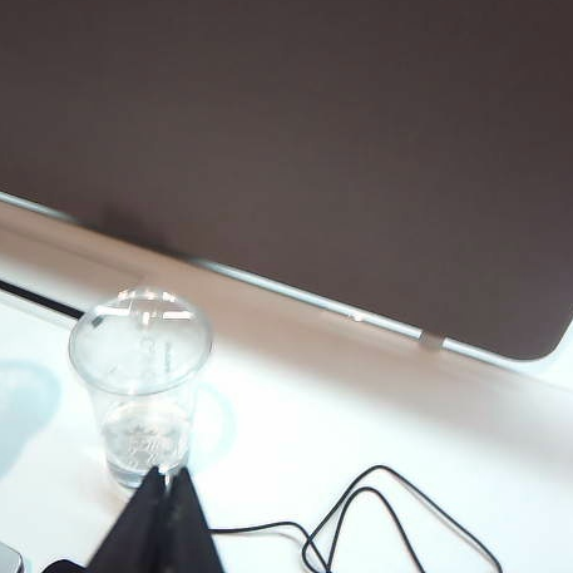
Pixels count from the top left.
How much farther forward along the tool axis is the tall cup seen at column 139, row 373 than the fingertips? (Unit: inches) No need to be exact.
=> 8
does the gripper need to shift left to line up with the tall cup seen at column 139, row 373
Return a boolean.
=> True
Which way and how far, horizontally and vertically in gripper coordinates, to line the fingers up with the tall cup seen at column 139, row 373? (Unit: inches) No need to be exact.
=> 2 left, 6 down
